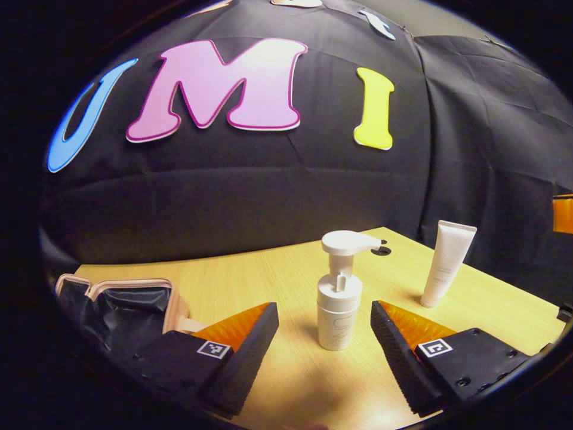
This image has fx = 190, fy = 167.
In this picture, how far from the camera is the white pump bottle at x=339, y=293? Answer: approximately 16.0 centimetres
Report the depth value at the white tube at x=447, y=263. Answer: approximately 19.5 centimetres
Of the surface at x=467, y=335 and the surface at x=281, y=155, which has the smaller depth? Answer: the surface at x=467, y=335
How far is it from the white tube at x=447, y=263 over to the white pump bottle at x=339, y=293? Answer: approximately 18.1 centimetres
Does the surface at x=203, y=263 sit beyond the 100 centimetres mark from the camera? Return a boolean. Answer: false
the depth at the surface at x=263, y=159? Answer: approximately 38.9 centimetres
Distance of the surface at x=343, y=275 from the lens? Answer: approximately 15.7 centimetres
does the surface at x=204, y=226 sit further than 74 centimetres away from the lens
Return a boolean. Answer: false
